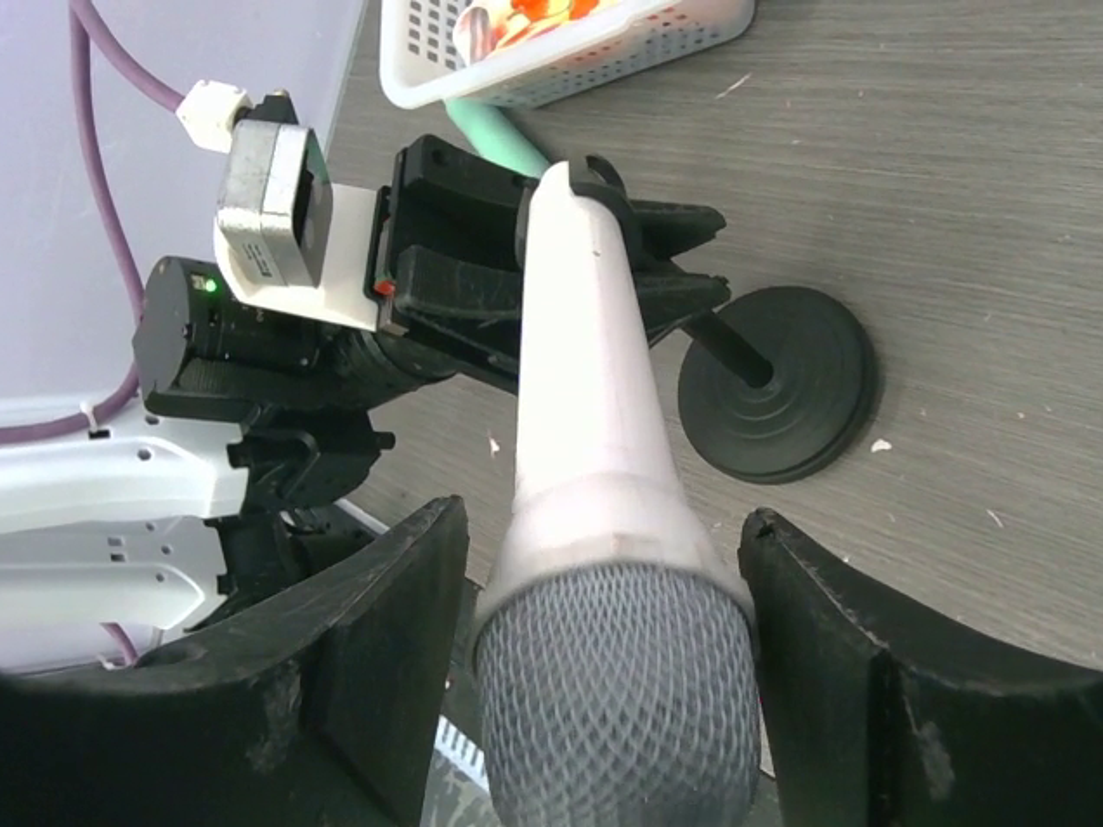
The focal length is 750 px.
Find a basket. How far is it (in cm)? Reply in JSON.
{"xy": [642, 33], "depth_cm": 42.5}
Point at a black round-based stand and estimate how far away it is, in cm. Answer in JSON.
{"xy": [779, 373], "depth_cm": 40.6}
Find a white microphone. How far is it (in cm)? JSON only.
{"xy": [611, 631], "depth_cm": 10.4}
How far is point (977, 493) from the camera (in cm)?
36.3
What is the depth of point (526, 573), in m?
0.114
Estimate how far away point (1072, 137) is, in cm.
35.2
